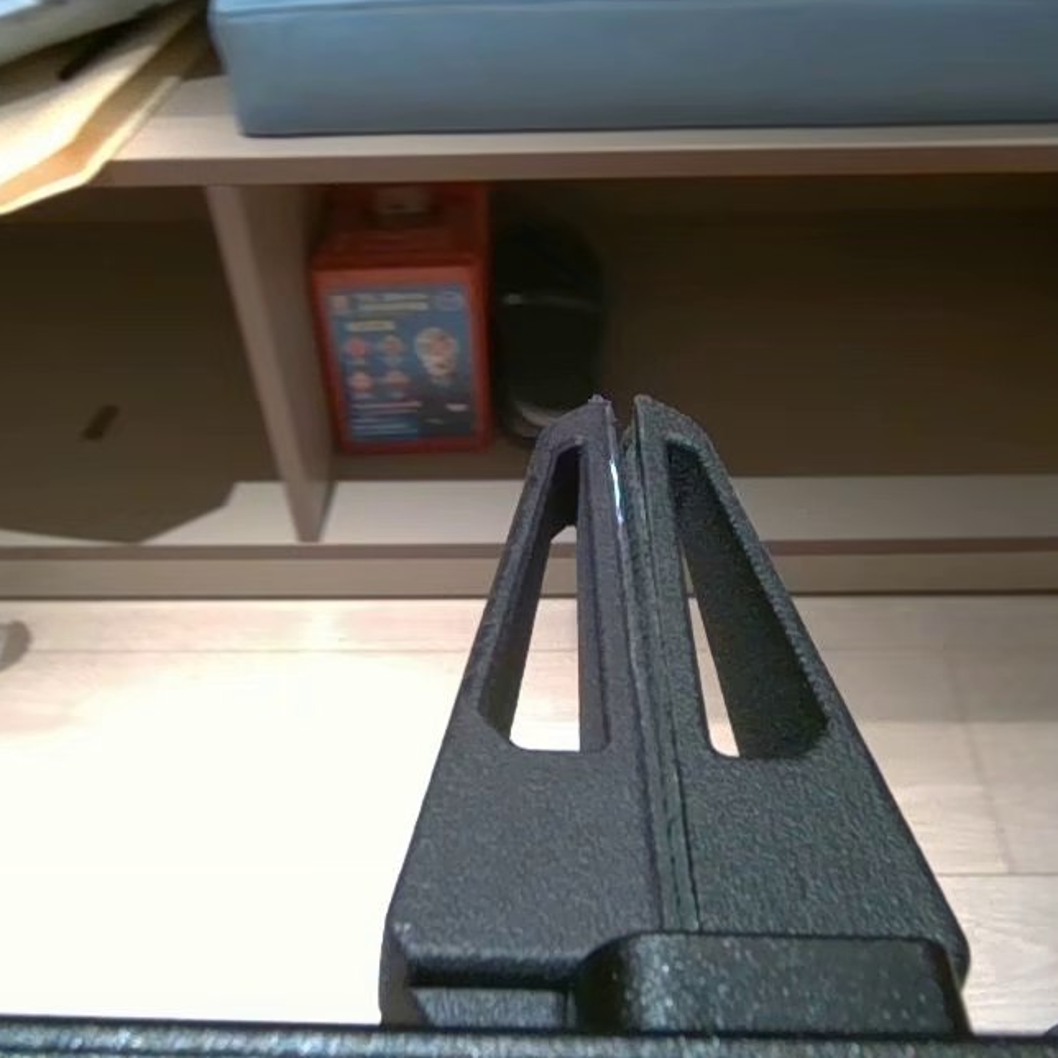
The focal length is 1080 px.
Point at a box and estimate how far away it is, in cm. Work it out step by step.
Location: (401, 242)
Edges: (318, 320), (486, 317)
Size in pixels = √((486 - 318)² + (320 - 317)²) = 168 px
Physical size ≈ 13.5 cm
Depth = focal length · physical size / size in pixels = 1080 · 13.5 / 168 = 86.8 cm
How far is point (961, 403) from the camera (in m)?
0.997
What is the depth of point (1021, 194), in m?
1.175
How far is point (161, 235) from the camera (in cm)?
119.2
